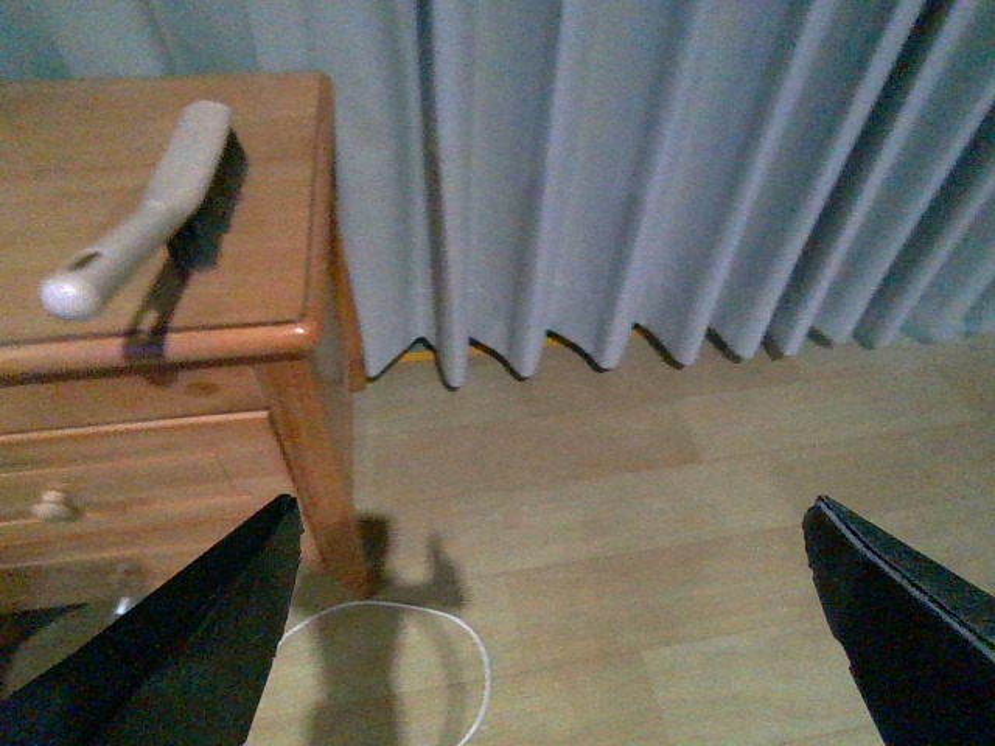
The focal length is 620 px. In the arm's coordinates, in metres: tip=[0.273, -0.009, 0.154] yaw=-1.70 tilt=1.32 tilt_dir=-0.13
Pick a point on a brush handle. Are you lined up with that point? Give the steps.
Brush handle: pixel (81, 288)
Going straight down, the gripper lands: below the image
Error right in the image ≈ -0.196 m
Error up in the image ≈ 0.170 m
Image right, in the arm's axes = (cos(yaw), sin(yaw)) = (cos(-1.70), sin(-1.70)) = (-0.129, -0.992)
Image up, in the arm's axes = (-sin(yaw), cos(yaw)) = (0.992, -0.129)
Move = error right · image right + error up · image up = -0.196 · (-0.129, -0.992) + 0.170 · (0.992, -0.129) = (0.194, 0.173) m
Goal = tip + move = (0.273, -0.009) + (0.194, 0.173) = (0.467, 0.164) m
Length of the move = √(0.194² + 0.173²) = 0.260 m
Lined up (within 0.02 m)? 0.260 ≥ 0.02, so no
